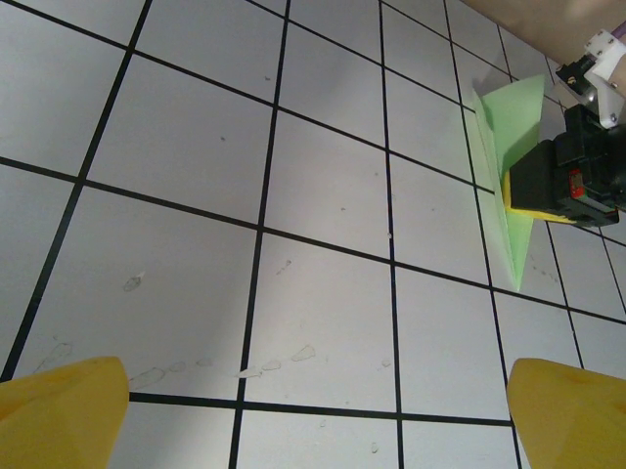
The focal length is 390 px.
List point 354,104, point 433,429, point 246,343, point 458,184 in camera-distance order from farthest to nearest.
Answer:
point 458,184, point 354,104, point 433,429, point 246,343

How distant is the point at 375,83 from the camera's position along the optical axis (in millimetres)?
347

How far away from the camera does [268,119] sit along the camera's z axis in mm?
273

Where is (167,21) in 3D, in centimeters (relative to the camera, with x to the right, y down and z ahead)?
(-10.0, -15.0, 26.6)

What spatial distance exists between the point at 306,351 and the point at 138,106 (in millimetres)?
176

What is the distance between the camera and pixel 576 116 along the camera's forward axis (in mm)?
268

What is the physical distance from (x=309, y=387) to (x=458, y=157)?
0.258m

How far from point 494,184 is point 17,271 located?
14.39 inches

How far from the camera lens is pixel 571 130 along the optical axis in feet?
0.887

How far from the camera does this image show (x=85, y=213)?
7.65 inches

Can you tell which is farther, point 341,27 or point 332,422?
point 341,27

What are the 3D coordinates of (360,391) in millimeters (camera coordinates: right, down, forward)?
(29, 91, 226)

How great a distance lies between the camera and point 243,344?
20.5cm

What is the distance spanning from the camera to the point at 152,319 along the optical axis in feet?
0.624

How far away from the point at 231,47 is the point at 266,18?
54mm

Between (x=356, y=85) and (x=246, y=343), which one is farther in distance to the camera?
(x=356, y=85)

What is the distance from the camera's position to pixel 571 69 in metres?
0.301
